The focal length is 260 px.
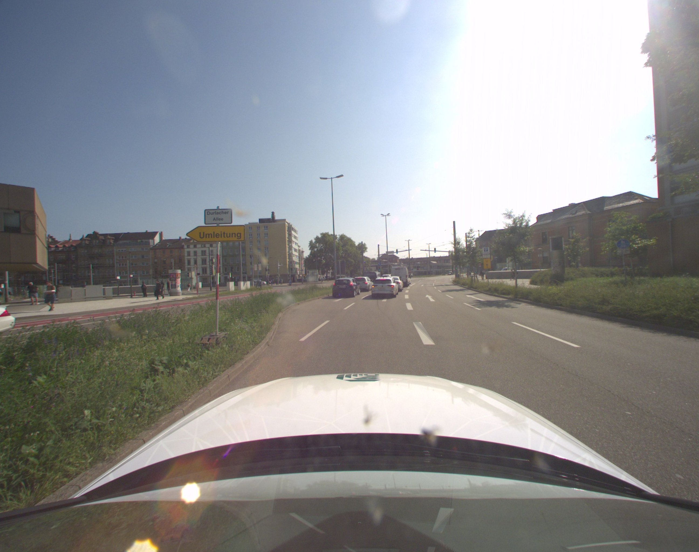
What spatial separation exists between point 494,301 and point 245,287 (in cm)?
2775

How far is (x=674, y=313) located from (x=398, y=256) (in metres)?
42.0

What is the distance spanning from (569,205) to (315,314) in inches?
2556

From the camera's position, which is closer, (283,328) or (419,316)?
(283,328)

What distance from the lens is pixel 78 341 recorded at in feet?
16.1

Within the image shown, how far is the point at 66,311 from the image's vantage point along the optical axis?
1601 centimetres

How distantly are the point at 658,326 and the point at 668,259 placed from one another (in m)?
22.4

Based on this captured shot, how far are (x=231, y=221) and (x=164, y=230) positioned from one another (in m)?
1.28

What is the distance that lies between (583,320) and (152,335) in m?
11.7

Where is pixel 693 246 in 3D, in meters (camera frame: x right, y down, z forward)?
(25.29, -2.05, 19.50)

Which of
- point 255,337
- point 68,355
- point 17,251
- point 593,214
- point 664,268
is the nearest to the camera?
point 68,355

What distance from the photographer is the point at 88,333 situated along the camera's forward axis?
520 cm

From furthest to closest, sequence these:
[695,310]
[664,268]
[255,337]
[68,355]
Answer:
1. [664,268]
2. [695,310]
3. [255,337]
4. [68,355]

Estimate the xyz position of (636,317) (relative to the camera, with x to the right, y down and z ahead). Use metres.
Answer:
(8.04, 1.23, 7.46)

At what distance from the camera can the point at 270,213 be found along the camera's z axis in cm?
574

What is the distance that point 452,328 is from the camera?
741 centimetres

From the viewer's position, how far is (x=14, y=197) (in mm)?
15809

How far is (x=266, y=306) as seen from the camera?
10.8 m

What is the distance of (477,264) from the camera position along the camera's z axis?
91.4ft

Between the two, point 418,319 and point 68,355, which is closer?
point 68,355

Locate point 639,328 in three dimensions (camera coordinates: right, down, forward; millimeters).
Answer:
(7546, 1425, 6921)

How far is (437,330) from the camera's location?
726 cm
